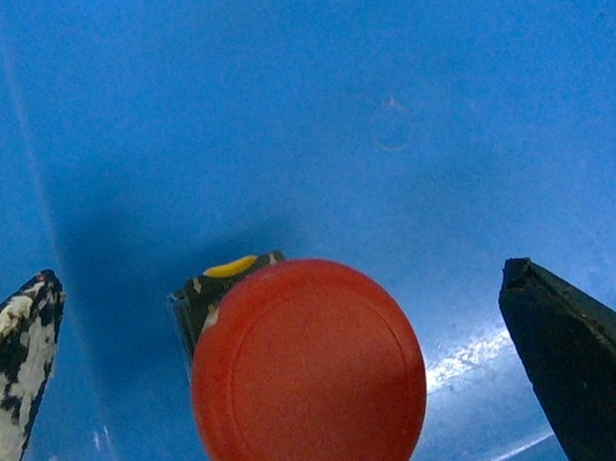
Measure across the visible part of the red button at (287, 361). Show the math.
True span ≈ 3.8 cm
Opposite edges: (191, 361), (423, 361)
Span in pixels = 423 − 191 = 232 px
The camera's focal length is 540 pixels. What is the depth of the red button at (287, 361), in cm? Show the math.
Depth = focal length × true span ÷ span in pixels = 540 × 3.8 ÷ 232 = 8.8 cm
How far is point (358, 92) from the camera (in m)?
0.180
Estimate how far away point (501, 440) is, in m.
0.161
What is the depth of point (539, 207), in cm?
18.3
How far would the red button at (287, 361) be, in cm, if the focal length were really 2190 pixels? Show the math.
Depth = focal length × true span ÷ span in pixels = 2190 × 3.8 ÷ 232 = 35.9 cm
